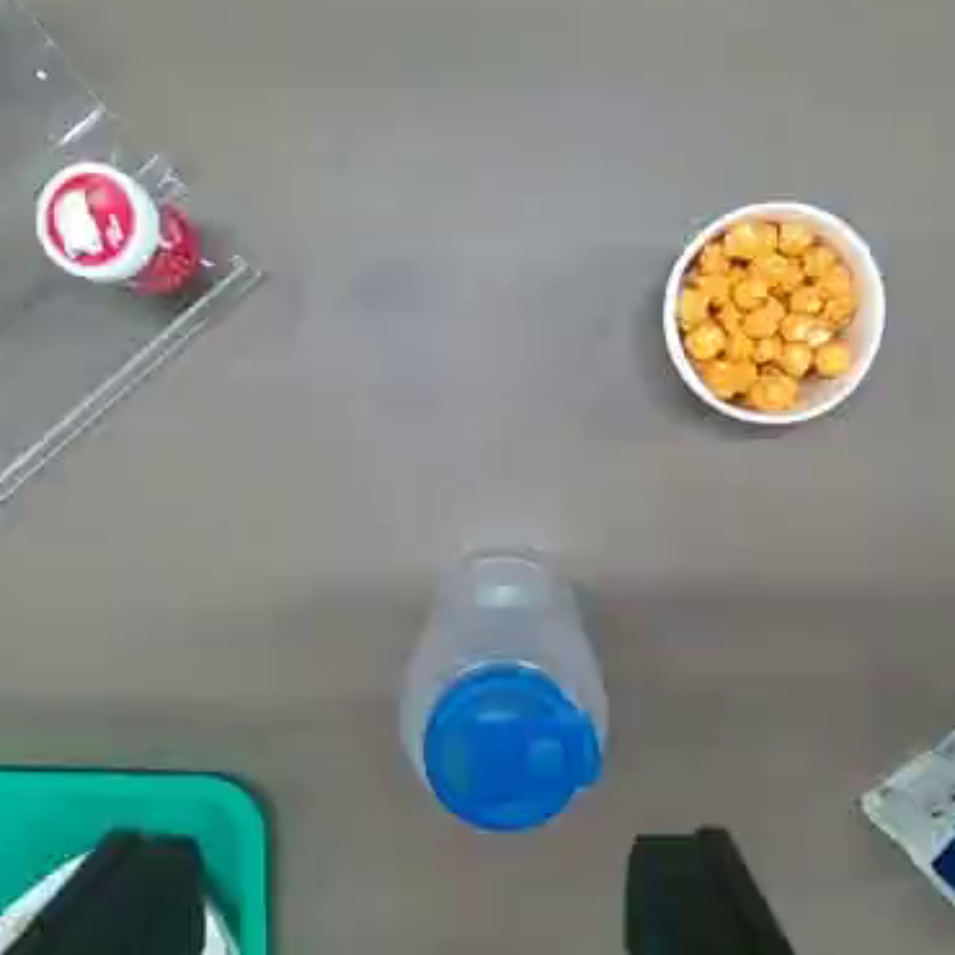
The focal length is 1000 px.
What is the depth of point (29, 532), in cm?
62.0
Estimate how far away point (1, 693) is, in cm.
63.4
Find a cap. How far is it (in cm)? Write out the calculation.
Pixel: (509, 744)
Edge pixels: (447, 691), (563, 807)
Apparent span = sqrt((563 - 447)**2 + (807 - 691)**2) = 164 px
Real span ~ 6.3 cm
Depth = focal length * real span / apparent span = 1000 * 6.3 / 164 = 38.4 cm
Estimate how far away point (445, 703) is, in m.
0.39
